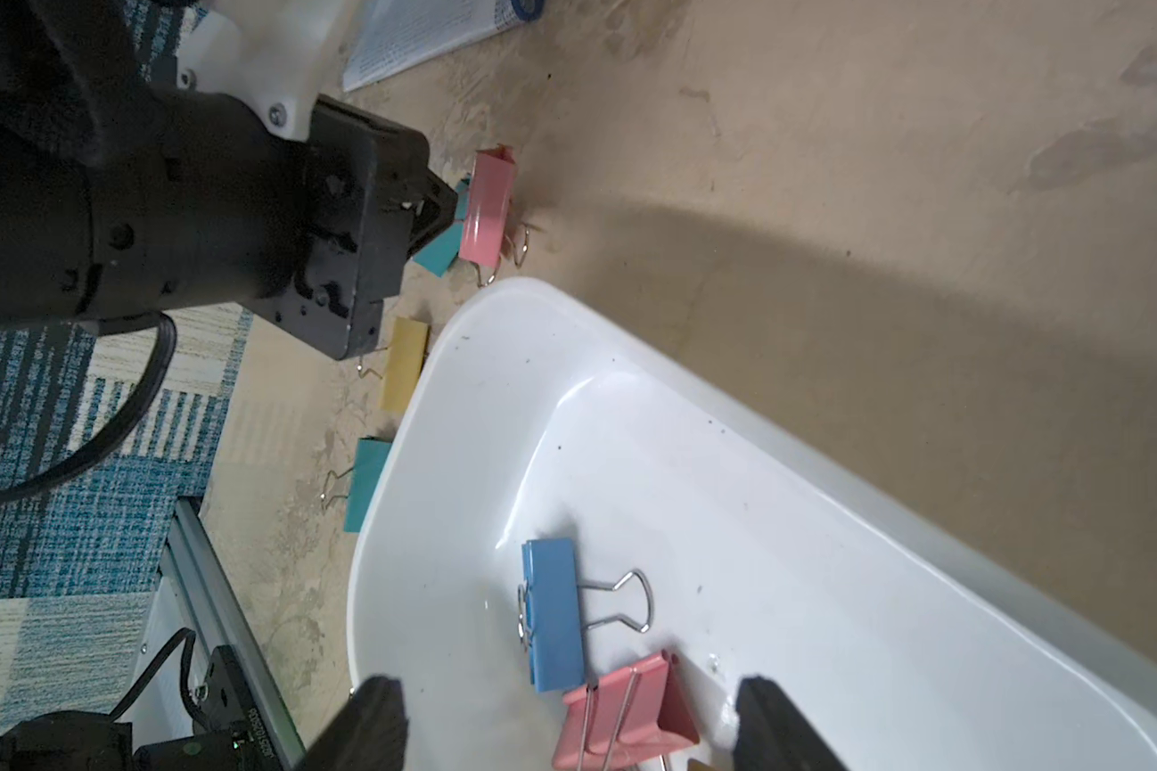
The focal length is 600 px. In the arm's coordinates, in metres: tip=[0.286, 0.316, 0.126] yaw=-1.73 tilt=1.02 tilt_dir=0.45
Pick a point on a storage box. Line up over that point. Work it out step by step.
Storage box: pixel (926, 680)
Going straight down, the gripper lands at: (835, 657)
Gap right in the image ≈ 0.023 m
Gap up in the image ≈ -0.003 m
Image right, in the arm's axes = (cos(yaw), sin(yaw)) = (cos(-1.73), sin(-1.73)) = (-0.159, -0.987)
Image up, in the arm's axes = (-sin(yaw), cos(yaw)) = (0.987, -0.159)
Move = gap right · image right + gap up · image up = 0.023 · (-0.159, -0.987) + (-0.003) · (0.987, -0.159) = (-0.007, -0.022) m
New position = tip + move = (0.286, 0.316) + (-0.007, -0.022) = (0.279, 0.294) m
Distance to move = √((-0.007)² + (-0.022)²) = 0.023 m
Lined up before moving (within 0.02 m)? 0.023 ≥ 0.02, so no
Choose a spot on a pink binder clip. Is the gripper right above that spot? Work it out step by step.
Pink binder clip: pixel (491, 208)
Going straight down, the gripper lands at: (835, 657)
Gap right in the image ≈ -0.131 m
Gap up in the image ≈ 0.181 m
Image right, in the arm's axes = (cos(yaw), sin(yaw)) = (cos(-1.73), sin(-1.73)) = (-0.159, -0.987)
Image up, in the arm's axes = (-sin(yaw), cos(yaw)) = (0.987, -0.159)
Move = gap right · image right + gap up · image up = -0.131 · (-0.159, -0.987) + 0.181 · (0.987, -0.159) = (0.199, 0.101) m
New position = tip + move = (0.286, 0.316) + (0.199, 0.101) = (0.485, 0.417) m
Distance to move = √(0.199² + 0.101²) = 0.223 m
Lined up (within 0.02 m)? 0.223 ≥ 0.02, so no
